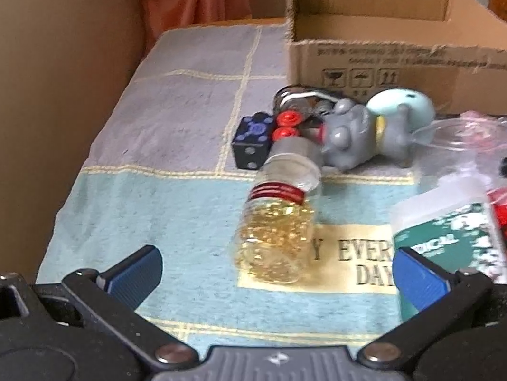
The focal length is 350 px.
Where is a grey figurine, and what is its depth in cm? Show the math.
Location: (354, 134)
Edges: (321, 135), (410, 135)
Span in pixels = 410 - 321 = 89 px
Actual span: about 6.8 cm
Distance = focal length * actual span / span in pixels = 350 * 6.8 / 89 = 26.7 cm
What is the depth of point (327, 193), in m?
0.256
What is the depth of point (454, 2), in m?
0.438
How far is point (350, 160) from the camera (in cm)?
25.9
